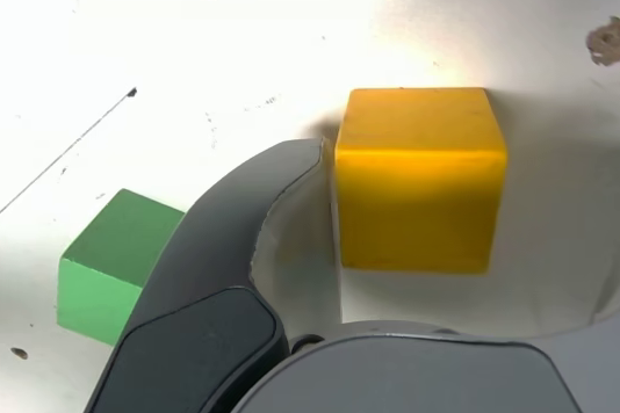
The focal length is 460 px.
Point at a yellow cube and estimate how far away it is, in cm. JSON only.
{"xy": [420, 179], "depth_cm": 10.7}
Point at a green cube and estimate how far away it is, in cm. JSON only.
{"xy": [108, 275], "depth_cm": 14.7}
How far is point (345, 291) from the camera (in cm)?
19.2
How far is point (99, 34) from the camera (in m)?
0.14
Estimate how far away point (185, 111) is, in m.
0.15
